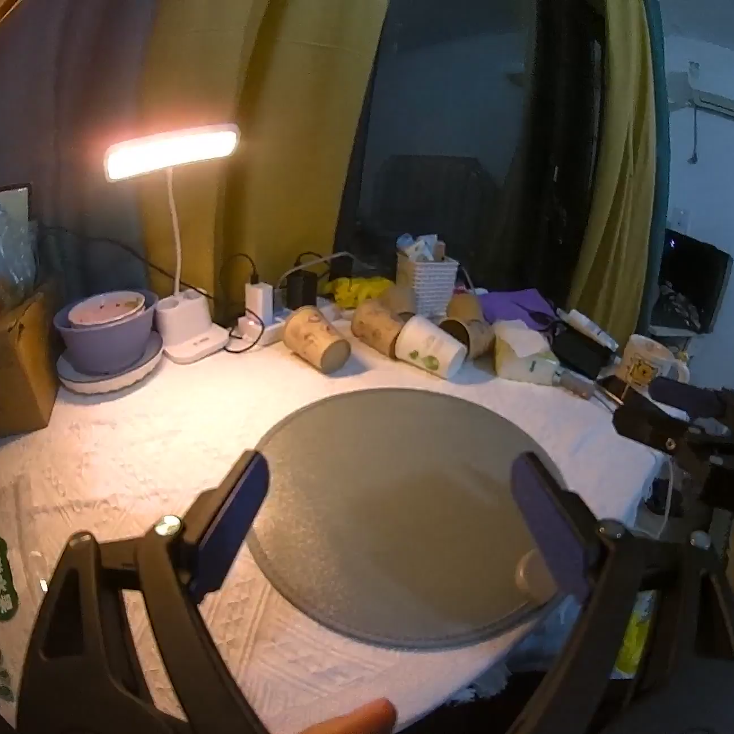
depth at the white cup at (429,348) - 18 inches
the white cup at (429,348) estimated length - 4 inches
